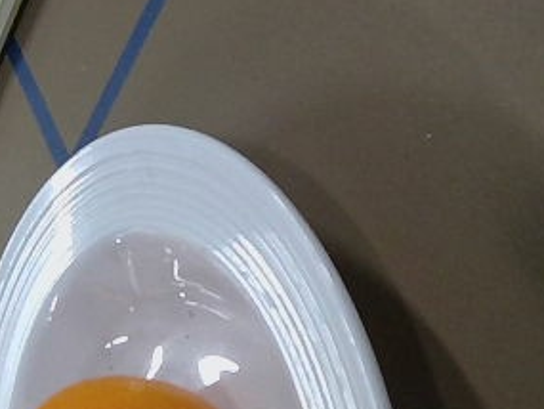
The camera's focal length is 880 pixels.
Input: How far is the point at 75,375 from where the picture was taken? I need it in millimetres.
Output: 298
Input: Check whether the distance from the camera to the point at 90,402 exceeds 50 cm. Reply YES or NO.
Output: NO
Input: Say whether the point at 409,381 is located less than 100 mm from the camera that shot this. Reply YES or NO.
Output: NO
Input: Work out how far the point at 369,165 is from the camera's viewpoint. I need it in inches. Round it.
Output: 9
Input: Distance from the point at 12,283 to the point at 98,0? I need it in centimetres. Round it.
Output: 12
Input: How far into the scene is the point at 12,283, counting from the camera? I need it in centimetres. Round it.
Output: 31
